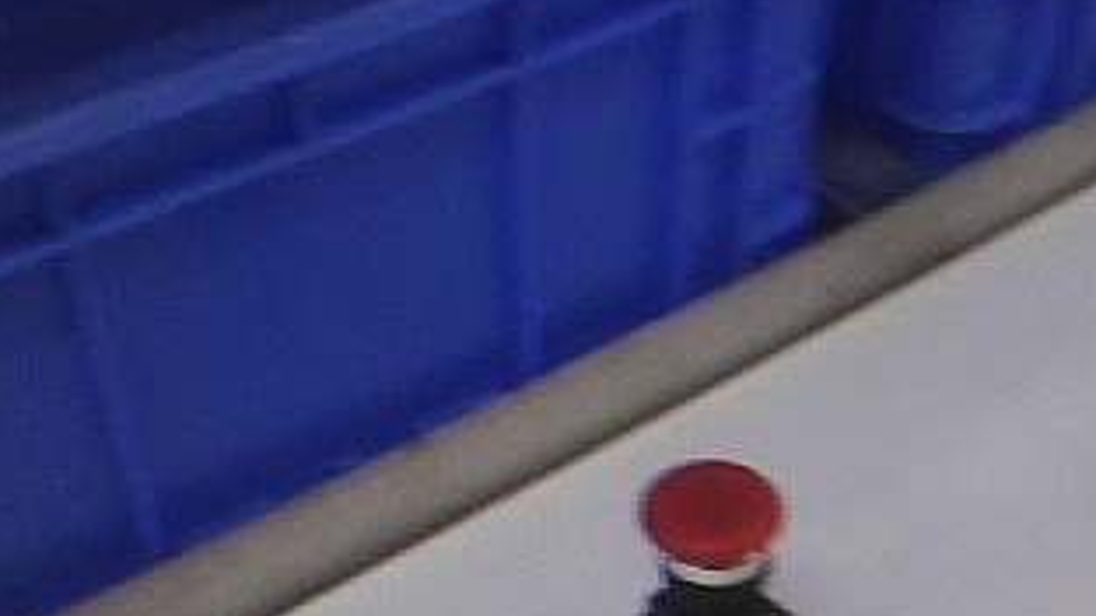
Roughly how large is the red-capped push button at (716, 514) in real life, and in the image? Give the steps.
Real size ≈ 3.5 cm
Edge pixels: (647, 501), (780, 527)
Size in the image = √((780 - 647)² + (527 - 501)²) = 136 px
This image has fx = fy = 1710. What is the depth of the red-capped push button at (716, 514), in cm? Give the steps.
Distance = focal length × real size / size in the image = 1710 × 3.5 / 136 = 44.0 cm
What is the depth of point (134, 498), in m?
0.490
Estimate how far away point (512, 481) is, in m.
0.574
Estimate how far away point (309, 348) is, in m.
0.500
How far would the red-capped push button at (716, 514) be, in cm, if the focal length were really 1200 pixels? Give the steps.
Distance = focal length × real size / size in the image = 1200 × 3.5 / 136 = 30.9 cm
